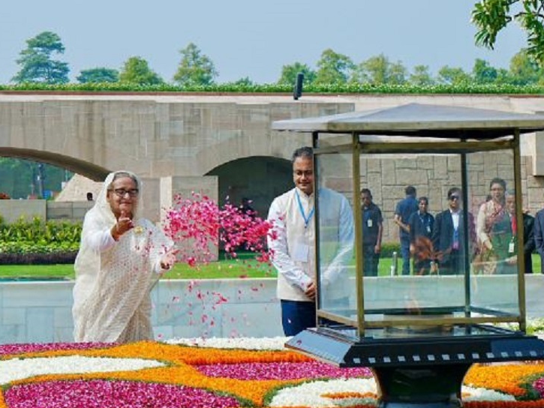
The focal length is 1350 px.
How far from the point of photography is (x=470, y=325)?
18.3ft

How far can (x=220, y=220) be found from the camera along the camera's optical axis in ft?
27.8

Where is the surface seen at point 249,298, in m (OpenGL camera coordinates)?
(-0.18, -0.76, -10.90)

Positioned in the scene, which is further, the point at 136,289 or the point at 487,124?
the point at 136,289

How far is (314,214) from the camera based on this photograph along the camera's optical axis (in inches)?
233

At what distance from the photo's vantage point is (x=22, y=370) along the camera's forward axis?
21.4 feet

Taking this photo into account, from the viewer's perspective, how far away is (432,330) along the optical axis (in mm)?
5454

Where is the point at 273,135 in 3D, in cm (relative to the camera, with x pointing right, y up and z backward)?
(3, 144, -2832)

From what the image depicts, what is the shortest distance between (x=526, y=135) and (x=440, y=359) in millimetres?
24580

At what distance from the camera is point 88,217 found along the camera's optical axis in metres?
7.92

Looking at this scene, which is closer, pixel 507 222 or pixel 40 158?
pixel 507 222

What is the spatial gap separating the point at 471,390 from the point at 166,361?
166 centimetres

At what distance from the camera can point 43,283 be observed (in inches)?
411

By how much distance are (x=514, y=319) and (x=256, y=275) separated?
40.4 ft

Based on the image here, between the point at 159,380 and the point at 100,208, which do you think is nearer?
the point at 159,380

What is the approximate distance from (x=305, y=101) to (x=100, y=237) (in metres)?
21.3

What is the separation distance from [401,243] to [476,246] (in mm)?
330

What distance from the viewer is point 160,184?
27.0 m

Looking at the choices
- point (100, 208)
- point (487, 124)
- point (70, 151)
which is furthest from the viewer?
point (70, 151)

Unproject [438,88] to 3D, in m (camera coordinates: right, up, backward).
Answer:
(4.47, 3.11, -36.22)

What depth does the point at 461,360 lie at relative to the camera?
5.19 metres

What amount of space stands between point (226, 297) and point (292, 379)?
4.50m

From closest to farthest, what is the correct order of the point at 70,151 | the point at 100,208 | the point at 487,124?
the point at 487,124, the point at 100,208, the point at 70,151
